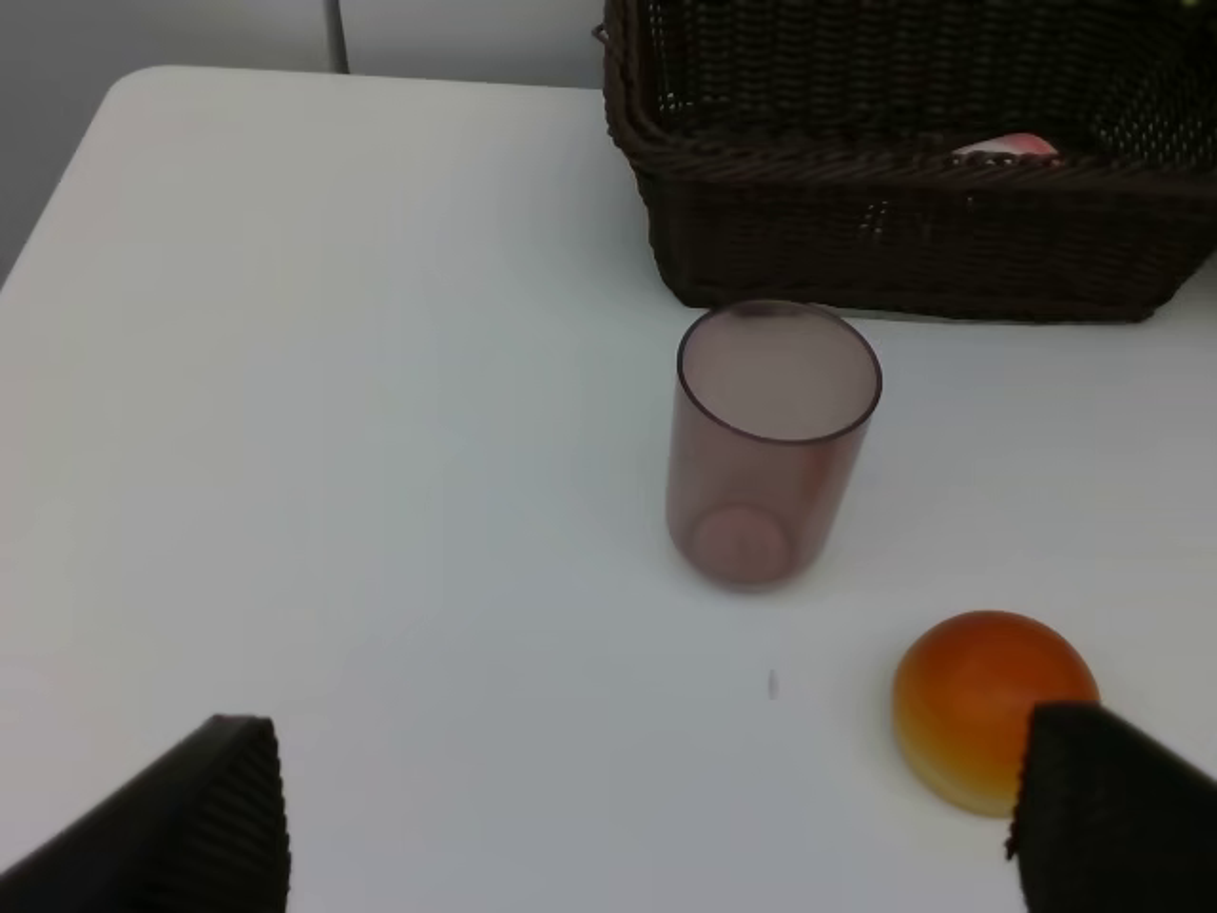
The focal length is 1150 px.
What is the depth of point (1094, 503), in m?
0.495
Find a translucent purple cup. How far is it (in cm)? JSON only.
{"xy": [780, 381], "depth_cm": 43.5}
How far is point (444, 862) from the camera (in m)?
0.383
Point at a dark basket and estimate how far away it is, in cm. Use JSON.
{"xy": [788, 132], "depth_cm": 64.9}
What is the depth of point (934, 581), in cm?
46.6
